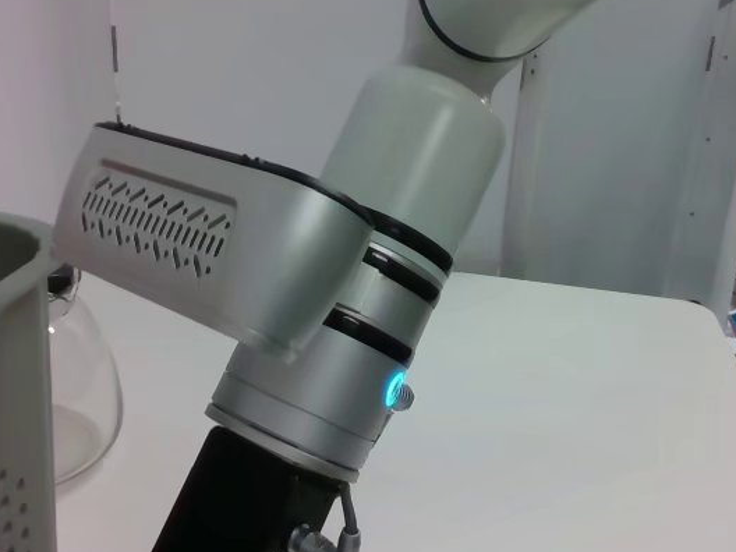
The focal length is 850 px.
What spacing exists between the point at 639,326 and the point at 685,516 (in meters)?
0.265

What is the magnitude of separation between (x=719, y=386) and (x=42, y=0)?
1.995 ft

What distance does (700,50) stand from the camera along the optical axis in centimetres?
81.5

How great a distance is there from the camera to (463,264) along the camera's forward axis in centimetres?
87.3

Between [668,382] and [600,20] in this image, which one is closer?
[668,382]

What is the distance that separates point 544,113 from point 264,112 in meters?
0.271

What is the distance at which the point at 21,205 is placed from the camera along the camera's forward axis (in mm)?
692

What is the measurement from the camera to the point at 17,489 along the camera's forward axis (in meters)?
0.284

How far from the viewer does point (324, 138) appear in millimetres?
824

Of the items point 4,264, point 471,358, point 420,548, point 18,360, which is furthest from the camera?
point 471,358

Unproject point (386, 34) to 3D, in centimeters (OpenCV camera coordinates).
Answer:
(1.7, -22.4, 78.3)

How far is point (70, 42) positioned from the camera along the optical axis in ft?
2.418

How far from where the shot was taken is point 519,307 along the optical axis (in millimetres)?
756

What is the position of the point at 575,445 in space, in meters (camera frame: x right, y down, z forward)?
(0.133, 0.109, 0.552)

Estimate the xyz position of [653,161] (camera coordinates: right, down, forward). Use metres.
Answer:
(0.282, -0.114, 0.846)

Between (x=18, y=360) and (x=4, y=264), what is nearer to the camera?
(x=18, y=360)

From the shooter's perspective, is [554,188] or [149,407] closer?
[149,407]

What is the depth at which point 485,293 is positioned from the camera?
2.570 feet

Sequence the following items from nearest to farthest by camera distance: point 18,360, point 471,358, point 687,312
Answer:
1. point 18,360
2. point 471,358
3. point 687,312

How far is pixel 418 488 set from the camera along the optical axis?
49.8 cm

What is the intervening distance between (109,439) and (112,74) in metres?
0.425

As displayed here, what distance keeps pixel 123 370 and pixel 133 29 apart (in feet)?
1.186

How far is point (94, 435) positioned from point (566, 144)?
0.533 meters
